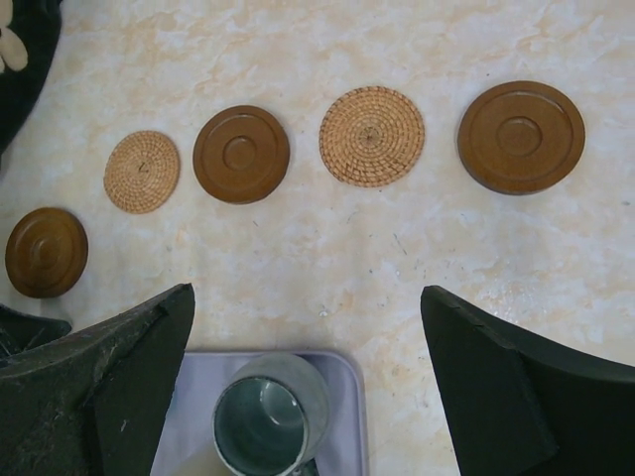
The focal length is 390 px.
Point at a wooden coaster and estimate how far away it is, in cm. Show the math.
Position in the image: (521, 133)
Edges: (458, 137), (584, 137)
Size in the image = 584 - 458 = 126 px
True size ~ 10.9 cm
Distance = focal length * true size / size in the image = 390 * 10.9 / 126 = 33.7 cm
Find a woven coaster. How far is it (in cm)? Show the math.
Position in the image: (371, 131)
Edges: (319, 136), (424, 136)
Size in the image = 424 - 319 = 105 px
True size ~ 10.6 cm
Distance = focal length * true size / size in the image = 390 * 10.6 / 105 = 39.4 cm
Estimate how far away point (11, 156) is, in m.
0.50
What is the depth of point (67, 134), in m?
0.48
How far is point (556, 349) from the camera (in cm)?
8.6
